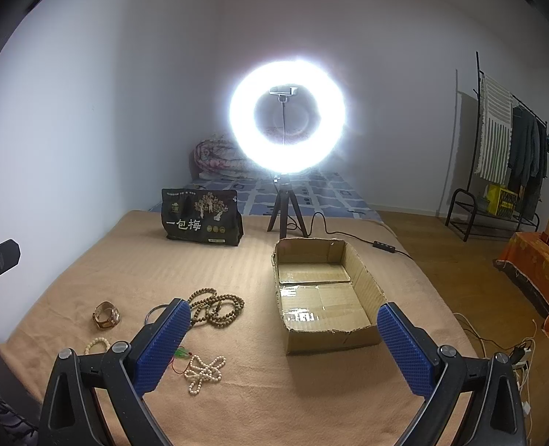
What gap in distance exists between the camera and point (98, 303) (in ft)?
1.132

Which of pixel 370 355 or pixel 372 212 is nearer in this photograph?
pixel 370 355

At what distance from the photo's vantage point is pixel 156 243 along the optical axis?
58.4 centimetres

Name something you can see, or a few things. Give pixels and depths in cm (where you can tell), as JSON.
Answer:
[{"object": "beads", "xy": [216, 308], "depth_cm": 38.1}, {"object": "cable", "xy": [357, 238]}, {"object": "clothes rack", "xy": [508, 144]}]

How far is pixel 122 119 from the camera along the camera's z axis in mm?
627

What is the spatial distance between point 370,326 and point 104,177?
32.99 inches

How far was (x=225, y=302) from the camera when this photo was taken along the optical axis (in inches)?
15.58

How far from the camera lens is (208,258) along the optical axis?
0.534 m

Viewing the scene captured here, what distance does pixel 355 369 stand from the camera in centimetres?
26.4

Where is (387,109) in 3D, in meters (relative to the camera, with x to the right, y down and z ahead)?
(0.909, -0.939, 1.513)

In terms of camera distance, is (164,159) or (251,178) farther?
(251,178)

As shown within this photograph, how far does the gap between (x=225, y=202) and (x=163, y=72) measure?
0.819 meters

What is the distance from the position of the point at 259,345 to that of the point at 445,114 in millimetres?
2278

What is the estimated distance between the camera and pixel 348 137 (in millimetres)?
1644

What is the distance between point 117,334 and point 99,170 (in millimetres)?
548

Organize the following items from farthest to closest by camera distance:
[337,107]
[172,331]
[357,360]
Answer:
1. [337,107]
2. [357,360]
3. [172,331]

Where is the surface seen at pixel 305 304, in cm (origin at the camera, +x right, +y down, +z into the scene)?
(5.6, 14.8, 39.0)

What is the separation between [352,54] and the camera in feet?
4.398
